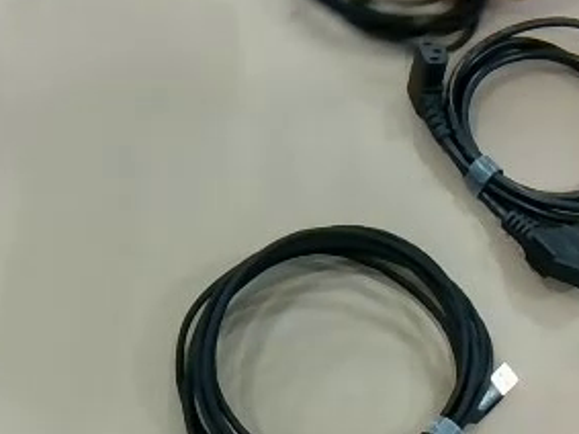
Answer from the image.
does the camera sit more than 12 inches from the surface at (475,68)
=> Yes
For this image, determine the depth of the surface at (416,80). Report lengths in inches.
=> The camera is 17.2 inches from the surface at (416,80).
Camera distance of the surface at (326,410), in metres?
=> Approximately 0.357 metres.
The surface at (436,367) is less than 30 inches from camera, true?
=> Yes
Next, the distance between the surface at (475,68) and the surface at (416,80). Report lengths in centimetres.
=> ~4.5 centimetres
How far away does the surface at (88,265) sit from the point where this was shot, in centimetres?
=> About 39.0 centimetres.
